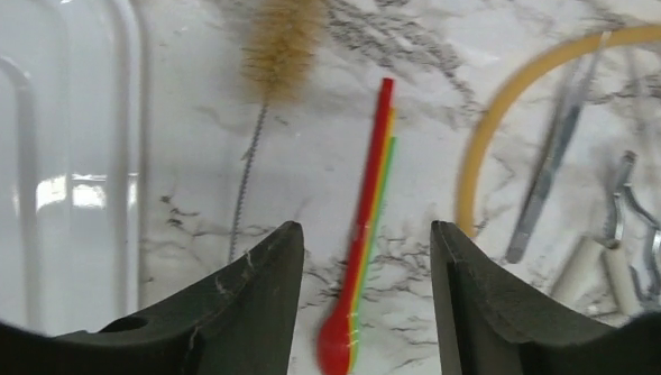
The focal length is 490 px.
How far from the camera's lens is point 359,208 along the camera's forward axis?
0.220 m

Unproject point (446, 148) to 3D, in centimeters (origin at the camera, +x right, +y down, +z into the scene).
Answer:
(5.4, -1.8, 22.1)

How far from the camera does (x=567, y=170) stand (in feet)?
0.782

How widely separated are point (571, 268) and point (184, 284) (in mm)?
197

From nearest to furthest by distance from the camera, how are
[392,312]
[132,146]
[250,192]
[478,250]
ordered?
[478,250] < [132,146] < [250,192] < [392,312]

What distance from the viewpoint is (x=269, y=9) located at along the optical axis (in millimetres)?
188

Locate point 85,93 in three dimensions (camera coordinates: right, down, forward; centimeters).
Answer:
(-8.1, -3.2, 17.2)

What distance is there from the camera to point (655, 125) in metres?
0.243

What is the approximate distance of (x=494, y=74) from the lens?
8.47 inches

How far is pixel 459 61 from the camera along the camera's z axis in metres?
0.210

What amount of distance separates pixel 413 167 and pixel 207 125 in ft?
0.296

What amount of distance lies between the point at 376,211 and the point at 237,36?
94 mm

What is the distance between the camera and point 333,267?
22.5 centimetres

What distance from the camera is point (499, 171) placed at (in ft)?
0.755

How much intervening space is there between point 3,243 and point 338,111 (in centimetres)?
12.7

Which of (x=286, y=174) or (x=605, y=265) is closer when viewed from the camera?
(x=286, y=174)

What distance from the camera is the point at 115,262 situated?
19.2 cm

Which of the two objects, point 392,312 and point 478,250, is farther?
point 392,312

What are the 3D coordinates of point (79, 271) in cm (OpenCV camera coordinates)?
(-9.0, 3.0, 18.8)

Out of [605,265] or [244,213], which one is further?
[605,265]

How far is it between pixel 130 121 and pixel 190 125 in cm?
2.2

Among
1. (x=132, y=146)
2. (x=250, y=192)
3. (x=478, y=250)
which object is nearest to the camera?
(x=478, y=250)
